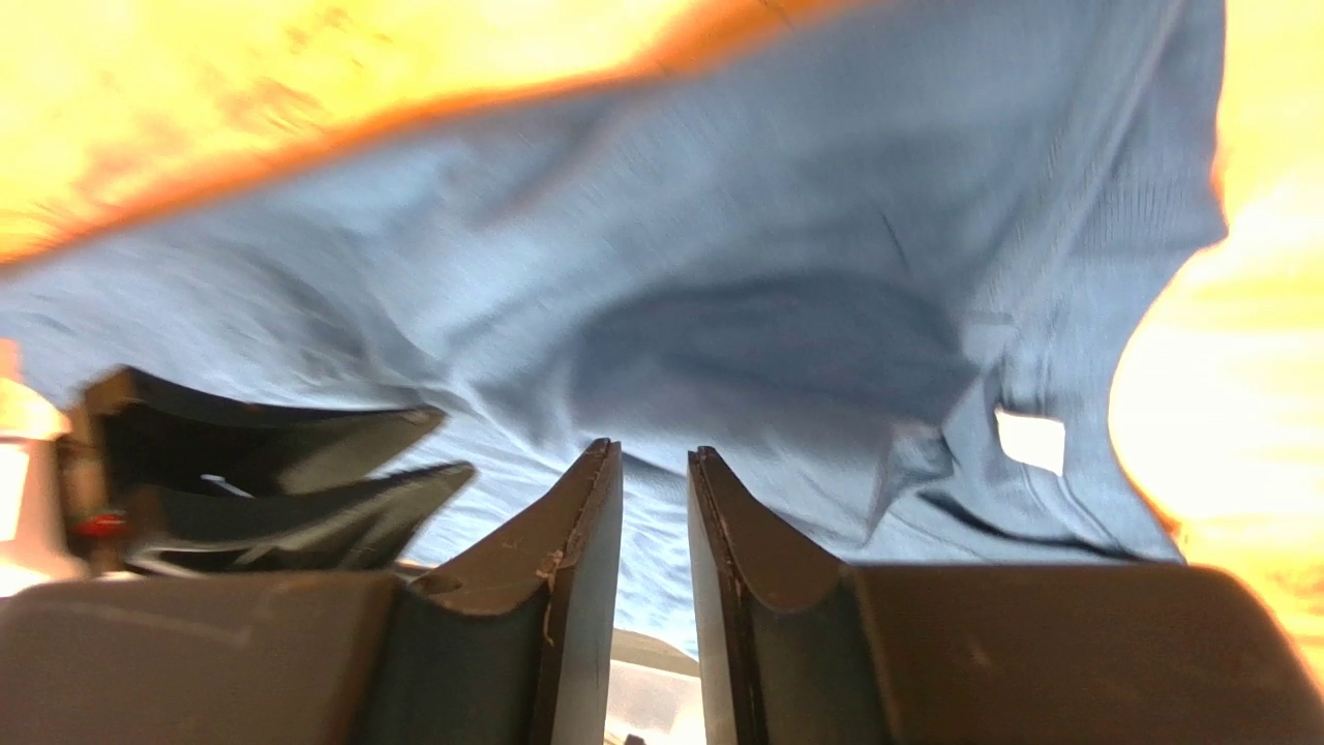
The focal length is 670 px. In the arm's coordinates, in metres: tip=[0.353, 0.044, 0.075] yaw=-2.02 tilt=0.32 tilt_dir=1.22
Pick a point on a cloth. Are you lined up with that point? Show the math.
Cloth: at (747, 249)
Going straight down, the gripper lands at: (718, 271)
Error right in the image ~ 0.007 m
Error up in the image ~ 0.009 m
Image right, in the arm's axes = (cos(yaw), sin(yaw)) = (cos(-2.02), sin(-2.02)) = (-0.434, -0.901)
Image up, in the arm's axes = (-sin(yaw), cos(yaw)) = (0.901, -0.434)
Move = error right * image right + error up * image up = 0.007 * (-0.434, -0.901) + 0.009 * (0.901, -0.434) = (0.005, -0.010) m
Goal = tip + move = (0.353, 0.044) + (0.005, -0.010) = (0.358, 0.034) m
Distance to move = sqrt(0.005**2 + (-0.010)**2) = 0.011 m
Lined up (within 0.02 m)? 0.011 < 0.02, so yes
